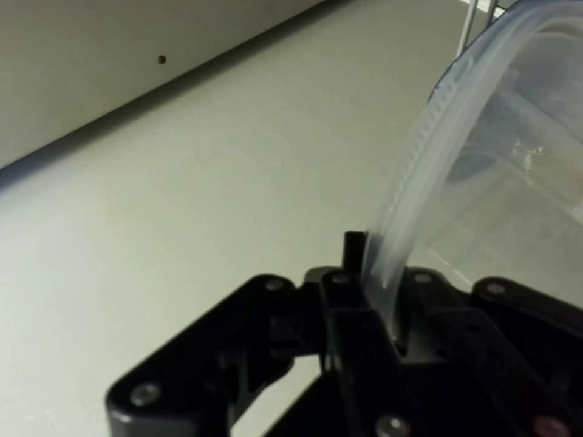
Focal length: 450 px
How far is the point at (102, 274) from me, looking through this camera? 611 mm.
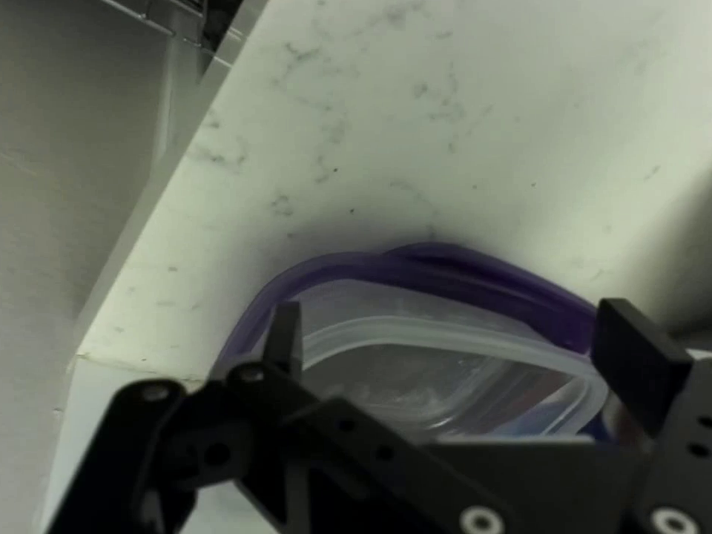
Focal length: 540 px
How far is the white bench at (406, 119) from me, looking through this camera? 239 mm.
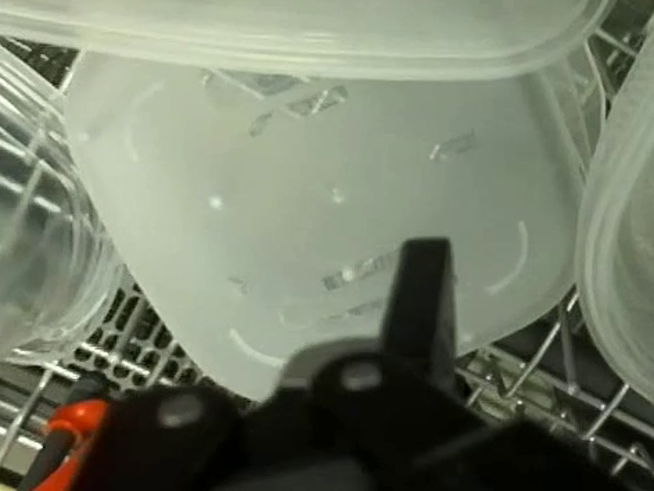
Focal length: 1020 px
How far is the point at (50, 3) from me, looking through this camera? 287 mm.
